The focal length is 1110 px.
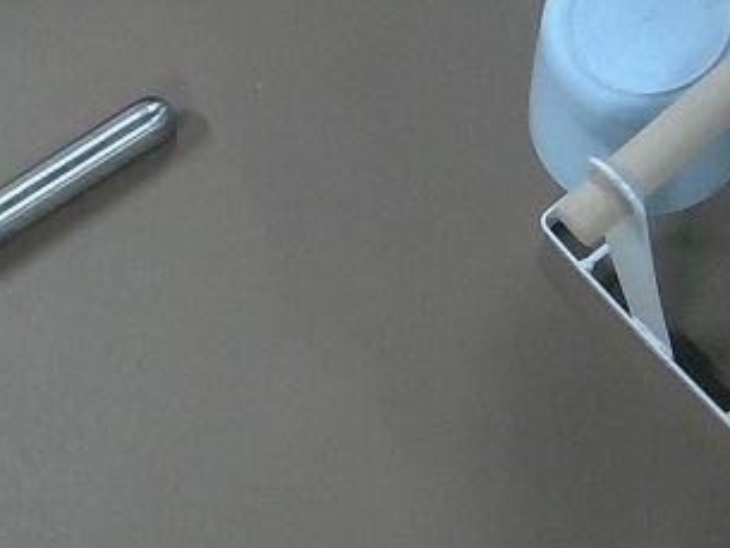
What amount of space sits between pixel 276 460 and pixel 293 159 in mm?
135

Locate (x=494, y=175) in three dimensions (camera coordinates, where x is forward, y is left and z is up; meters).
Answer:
(0.473, -0.055, 0.042)

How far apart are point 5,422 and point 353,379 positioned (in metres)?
0.17

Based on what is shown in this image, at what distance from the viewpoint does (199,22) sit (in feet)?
1.79

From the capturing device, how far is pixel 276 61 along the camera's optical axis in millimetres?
525

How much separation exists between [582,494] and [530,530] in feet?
0.08

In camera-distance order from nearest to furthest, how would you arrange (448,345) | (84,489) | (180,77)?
1. (448,345)
2. (84,489)
3. (180,77)

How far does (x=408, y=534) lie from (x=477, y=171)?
15.2 cm

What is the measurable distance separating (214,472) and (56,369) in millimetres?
96

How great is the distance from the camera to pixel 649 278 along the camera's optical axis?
0.32m

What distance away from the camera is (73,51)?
22.27 inches

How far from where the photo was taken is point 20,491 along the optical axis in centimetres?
49.9

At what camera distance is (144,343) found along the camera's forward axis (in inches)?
19.75

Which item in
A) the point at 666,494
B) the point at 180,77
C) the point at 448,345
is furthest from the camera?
the point at 180,77

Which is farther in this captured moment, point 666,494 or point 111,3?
point 111,3

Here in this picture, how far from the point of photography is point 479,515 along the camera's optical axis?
43.3 cm

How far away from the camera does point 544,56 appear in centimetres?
30.9

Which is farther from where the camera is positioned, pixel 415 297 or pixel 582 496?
pixel 415 297

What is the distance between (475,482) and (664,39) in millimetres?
204

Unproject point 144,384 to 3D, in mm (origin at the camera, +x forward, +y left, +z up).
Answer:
(495, 97, -48)

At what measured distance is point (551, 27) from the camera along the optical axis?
0.999 ft

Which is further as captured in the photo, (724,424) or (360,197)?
(360,197)

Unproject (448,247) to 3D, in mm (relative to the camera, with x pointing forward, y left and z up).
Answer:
(469, -35, 11)
